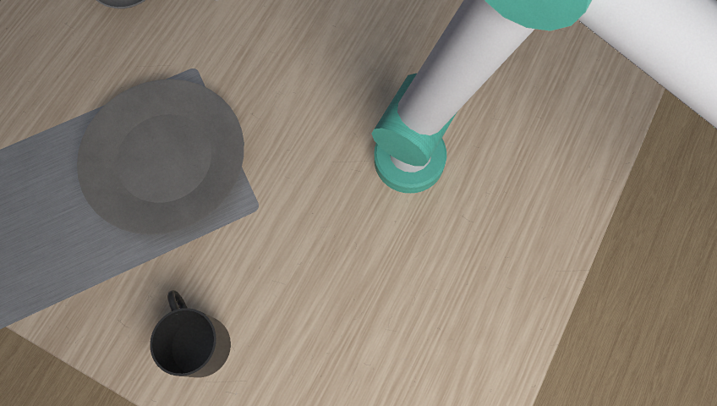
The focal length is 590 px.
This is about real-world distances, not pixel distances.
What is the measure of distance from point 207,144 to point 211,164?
1.44 inches

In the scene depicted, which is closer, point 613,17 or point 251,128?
point 613,17

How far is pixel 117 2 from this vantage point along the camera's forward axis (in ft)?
3.390

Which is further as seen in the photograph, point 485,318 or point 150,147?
point 150,147

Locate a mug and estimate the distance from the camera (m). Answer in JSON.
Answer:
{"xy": [188, 341], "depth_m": 0.855}

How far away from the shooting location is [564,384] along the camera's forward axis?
145.0cm

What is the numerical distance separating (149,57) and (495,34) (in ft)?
2.294

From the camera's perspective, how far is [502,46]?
1.691ft

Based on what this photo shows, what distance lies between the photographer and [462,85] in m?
0.597

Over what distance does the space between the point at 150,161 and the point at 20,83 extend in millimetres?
278

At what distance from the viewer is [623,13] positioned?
0.408 metres

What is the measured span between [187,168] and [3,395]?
97.0 centimetres

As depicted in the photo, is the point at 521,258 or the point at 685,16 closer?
the point at 685,16

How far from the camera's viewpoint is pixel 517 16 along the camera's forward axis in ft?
1.451

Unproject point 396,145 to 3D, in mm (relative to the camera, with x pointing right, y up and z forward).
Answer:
(51, 76, 784)

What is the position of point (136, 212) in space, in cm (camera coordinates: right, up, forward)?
(-34.1, -1.5, 90.8)

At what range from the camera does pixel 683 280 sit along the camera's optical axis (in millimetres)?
1521

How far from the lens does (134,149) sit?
0.948 metres
